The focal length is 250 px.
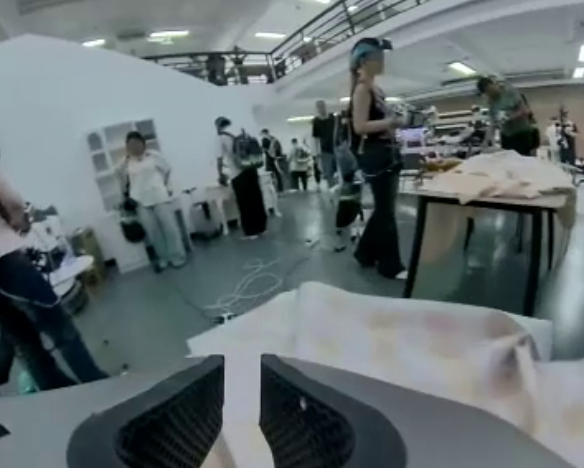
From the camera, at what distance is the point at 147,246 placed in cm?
283.7

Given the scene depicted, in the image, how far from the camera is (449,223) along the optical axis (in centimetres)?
118.8

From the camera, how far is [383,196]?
5.664 feet

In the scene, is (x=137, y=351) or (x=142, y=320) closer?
(x=137, y=351)

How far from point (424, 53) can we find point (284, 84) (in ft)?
10.389

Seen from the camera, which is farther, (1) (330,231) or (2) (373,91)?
(1) (330,231)

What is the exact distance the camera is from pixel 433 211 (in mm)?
1169

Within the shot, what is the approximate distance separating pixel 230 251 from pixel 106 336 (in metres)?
1.694

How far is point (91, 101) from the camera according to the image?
2.359 metres

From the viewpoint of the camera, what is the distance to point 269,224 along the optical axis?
12.342 feet

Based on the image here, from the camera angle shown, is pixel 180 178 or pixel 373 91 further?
pixel 180 178

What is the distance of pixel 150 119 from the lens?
292.9 centimetres

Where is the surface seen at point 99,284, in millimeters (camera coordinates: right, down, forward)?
(-2276, 619, 2381)

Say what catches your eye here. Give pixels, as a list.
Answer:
- cloth (423, 345)

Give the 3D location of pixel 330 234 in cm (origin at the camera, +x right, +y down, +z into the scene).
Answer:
(45.9, 0.9, 297.6)

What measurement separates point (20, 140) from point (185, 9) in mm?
6091

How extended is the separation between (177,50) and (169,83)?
5612 millimetres

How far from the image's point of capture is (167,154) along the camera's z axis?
10.390 feet
